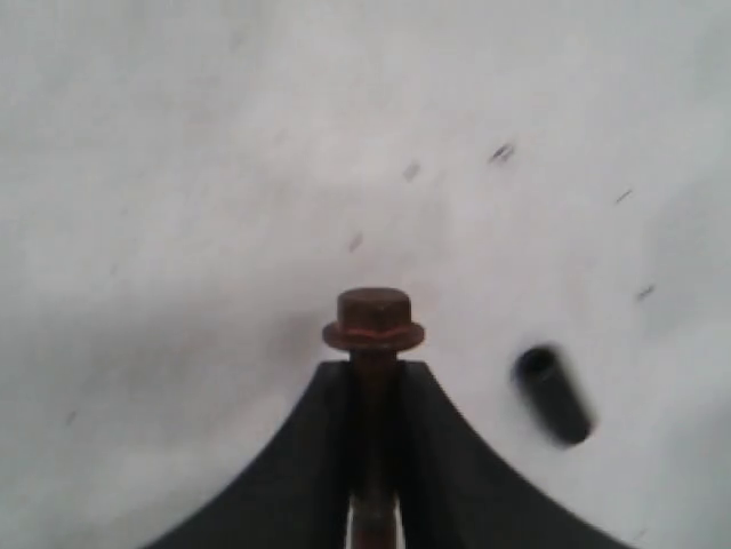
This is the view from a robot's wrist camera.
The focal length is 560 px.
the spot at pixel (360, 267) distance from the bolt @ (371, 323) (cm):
5.4
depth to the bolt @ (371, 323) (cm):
10.0
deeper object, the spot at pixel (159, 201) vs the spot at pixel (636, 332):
spot at pixel (636, 332)
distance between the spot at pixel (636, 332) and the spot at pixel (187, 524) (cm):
19.1
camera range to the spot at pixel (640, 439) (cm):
21.5
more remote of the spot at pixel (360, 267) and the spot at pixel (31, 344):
spot at pixel (360, 267)
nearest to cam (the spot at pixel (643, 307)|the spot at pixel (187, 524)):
spot at pixel (187, 524)
